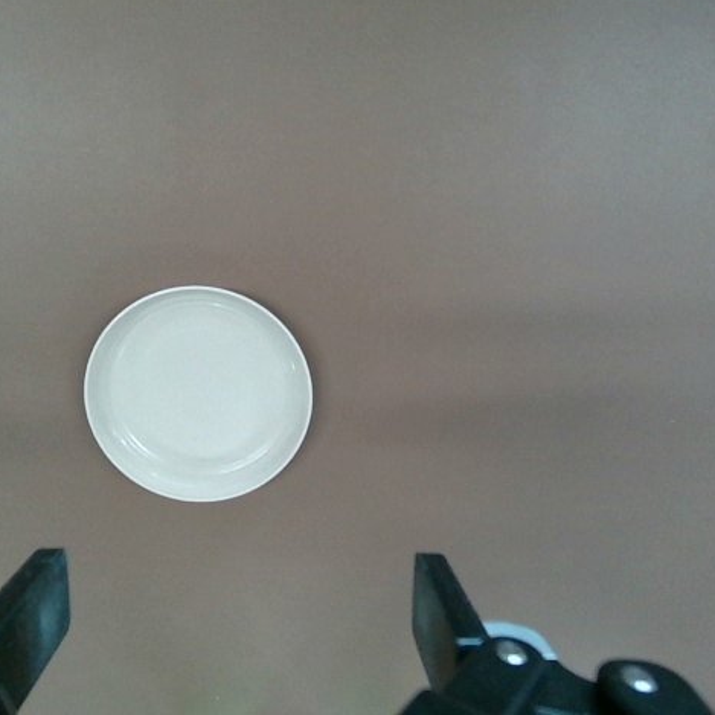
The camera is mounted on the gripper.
**Question:** The beige plate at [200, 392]: how far in front of the fingers, along the direction the hand points (centimeters)? Answer in a sentence.
**Answer:** The fingertips would draw even with the beige plate after a forward move of 37 centimeters.

**Question:** I need to line up with the beige plate. How far sideways (centimeters)? Answer in a sentence.
**Answer:** The arm's lateral step to align the jaws with the beige plate is 6 centimeters to the left.

